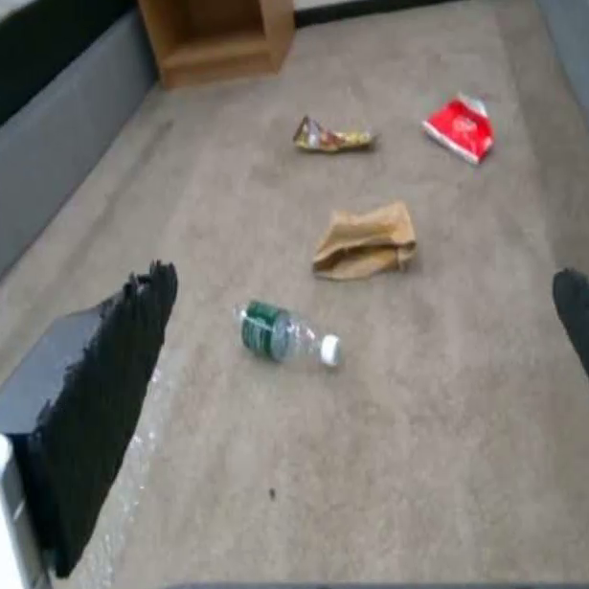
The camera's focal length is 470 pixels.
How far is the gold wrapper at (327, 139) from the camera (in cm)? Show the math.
Actual size ≈ 17.9 cm
Endpoints: (296, 131), (367, 150)
Size in pixels = √((367 - 296)² + (150 - 131)²) = 73 px
Depth = focal length · actual size / size in pixels = 470 · 17.9 / 73 = 115.2 cm
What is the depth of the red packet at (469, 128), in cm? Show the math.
Actual size ≈ 14.6 cm
Endpoints: (439, 108), (493, 144)
Size in pixels = √((493 - 439)² + (144 - 108)²) = 65 px
Depth = focal length · actual size / size in pixels = 470 · 14.6 / 65 = 105.6 cm
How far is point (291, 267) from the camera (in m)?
0.86
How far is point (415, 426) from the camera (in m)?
0.61
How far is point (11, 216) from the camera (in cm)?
103.1
